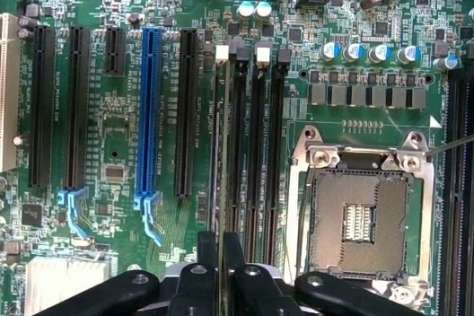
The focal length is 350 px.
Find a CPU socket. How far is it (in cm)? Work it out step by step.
Location: (362, 213)
Edge pixels: (355, 276), (361, 171)
Span in pixels = √((361 - 355)² + (276 - 171)²) = 105 px
Physical span ≈ 5.7 cm
Depth = focal length · physical span / span in pixels = 350 · 5.7 / 105 = 19.0 cm
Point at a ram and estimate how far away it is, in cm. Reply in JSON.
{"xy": [218, 158], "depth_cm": 19.6}
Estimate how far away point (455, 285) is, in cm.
18.7
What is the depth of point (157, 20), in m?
0.199
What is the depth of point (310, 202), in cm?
19.2
